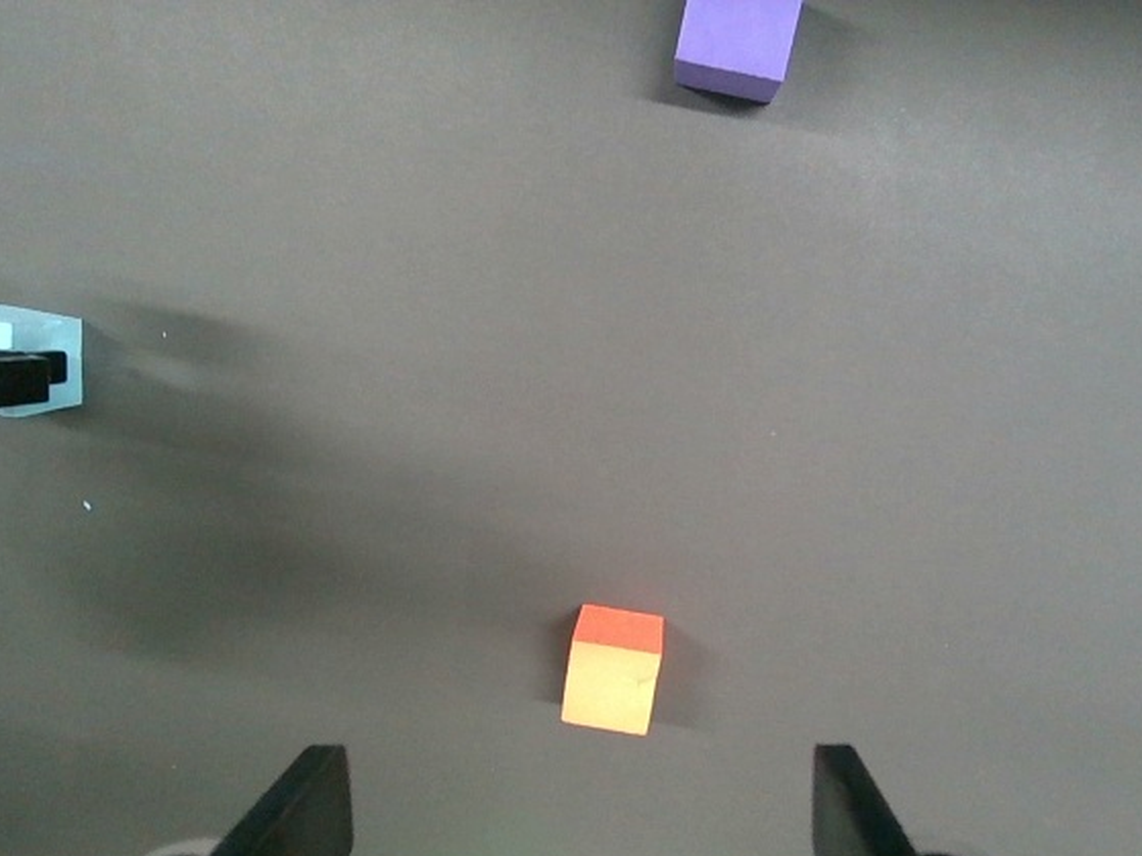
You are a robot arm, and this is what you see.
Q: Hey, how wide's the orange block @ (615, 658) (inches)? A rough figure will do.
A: Approximately 2 inches
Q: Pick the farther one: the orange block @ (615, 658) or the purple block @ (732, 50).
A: The orange block
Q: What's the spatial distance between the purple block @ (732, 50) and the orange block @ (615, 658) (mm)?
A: Approximately 368 millimeters
